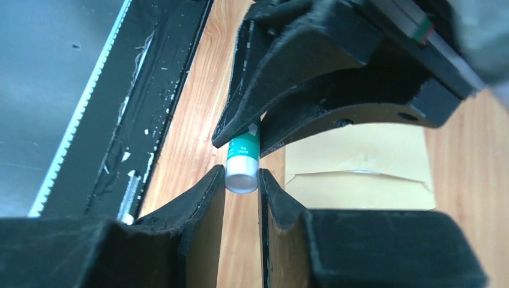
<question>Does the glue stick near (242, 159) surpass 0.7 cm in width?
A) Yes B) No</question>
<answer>A</answer>
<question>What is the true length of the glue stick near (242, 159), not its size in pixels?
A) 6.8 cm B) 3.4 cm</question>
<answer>B</answer>
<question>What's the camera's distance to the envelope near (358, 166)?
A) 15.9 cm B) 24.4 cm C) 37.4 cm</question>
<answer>C</answer>
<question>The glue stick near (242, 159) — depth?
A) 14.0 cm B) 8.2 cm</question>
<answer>A</answer>
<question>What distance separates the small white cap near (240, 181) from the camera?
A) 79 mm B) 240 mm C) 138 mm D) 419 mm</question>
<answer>C</answer>
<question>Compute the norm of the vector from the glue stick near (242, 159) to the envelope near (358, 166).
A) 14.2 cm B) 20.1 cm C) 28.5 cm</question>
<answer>C</answer>
